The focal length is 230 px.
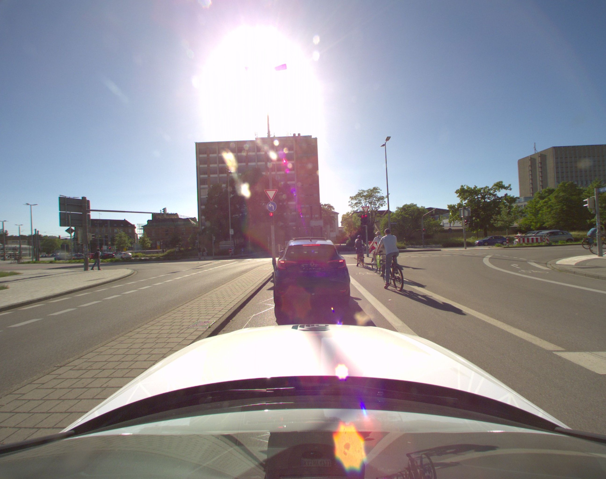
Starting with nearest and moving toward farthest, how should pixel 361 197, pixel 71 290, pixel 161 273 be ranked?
pixel 71 290
pixel 161 273
pixel 361 197

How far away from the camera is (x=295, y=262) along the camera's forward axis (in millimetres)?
4980

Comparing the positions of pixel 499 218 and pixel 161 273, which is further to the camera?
pixel 499 218

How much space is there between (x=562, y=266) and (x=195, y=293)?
14.7 meters

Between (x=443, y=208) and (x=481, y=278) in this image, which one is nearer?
(x=481, y=278)

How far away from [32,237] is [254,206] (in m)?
58.9

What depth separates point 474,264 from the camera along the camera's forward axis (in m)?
11.8

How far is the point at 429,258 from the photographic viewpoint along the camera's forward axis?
49.5 feet

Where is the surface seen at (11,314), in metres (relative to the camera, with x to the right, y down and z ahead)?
(-7.55, 1.92, 5.79)

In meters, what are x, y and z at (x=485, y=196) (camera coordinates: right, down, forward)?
(36.57, -8.49, 46.39)

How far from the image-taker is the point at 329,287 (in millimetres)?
4906

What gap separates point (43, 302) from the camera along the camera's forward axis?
7014 mm

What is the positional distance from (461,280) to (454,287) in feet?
4.14

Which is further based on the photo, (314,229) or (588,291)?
(314,229)

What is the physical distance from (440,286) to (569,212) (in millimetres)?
61156

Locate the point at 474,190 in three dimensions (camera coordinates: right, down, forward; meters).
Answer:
(33.01, -9.32, 44.61)

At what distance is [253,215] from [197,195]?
39247 millimetres

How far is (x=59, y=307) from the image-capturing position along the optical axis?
6202mm

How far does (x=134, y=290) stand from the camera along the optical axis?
8.20 meters

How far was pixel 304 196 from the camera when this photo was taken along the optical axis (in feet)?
262

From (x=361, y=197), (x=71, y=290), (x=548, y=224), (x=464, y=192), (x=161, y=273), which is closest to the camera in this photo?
(x=71, y=290)

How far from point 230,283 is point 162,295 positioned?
6.41 ft

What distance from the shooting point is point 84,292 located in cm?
854
